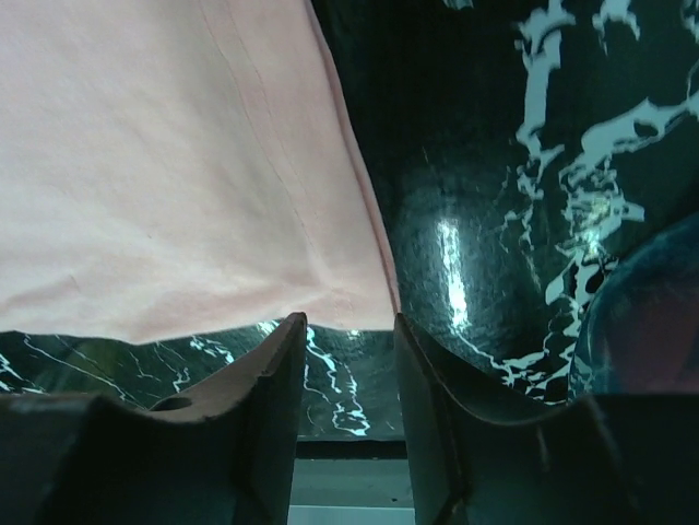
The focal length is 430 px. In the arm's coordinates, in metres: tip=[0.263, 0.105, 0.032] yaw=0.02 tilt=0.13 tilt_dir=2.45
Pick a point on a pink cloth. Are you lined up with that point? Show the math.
Pink cloth: at (186, 190)
Spot straight below the gripper: (356, 267)
Error right in the picture ≈ -0.060 m
Error up in the picture ≈ 0.032 m
Picture right, in the arm's axes = (cos(yaw), sin(yaw)) = (cos(0.02), sin(0.02)) = (1.000, 0.020)
Picture up, in the arm's axes = (-sin(yaw), cos(yaw)) = (-0.020, 1.000)
Move = error right × picture right + error up × picture up = -0.060 × (1.000, 0.020) + 0.032 × (-0.020, 1.000) = (-0.061, 0.031) m
New position = tip + move = (0.263, 0.105) + (-0.061, 0.031) = (0.202, 0.136) m
Distance to move = √((-0.061)² + 0.031²) = 0.068 m
Lined up (within 0.02 m)? 0.068 ≥ 0.02, so no
